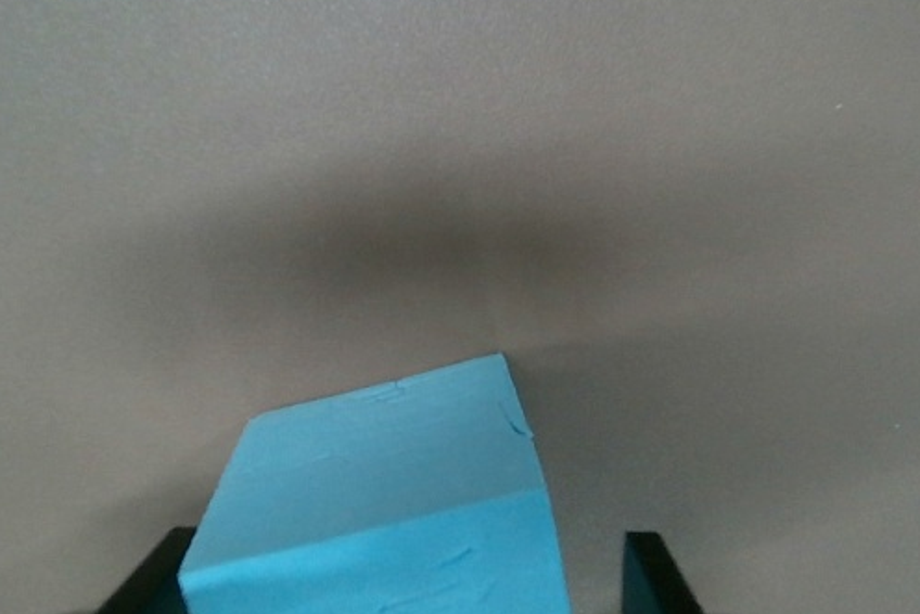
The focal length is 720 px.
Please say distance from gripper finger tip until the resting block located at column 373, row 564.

I estimate 53 mm.

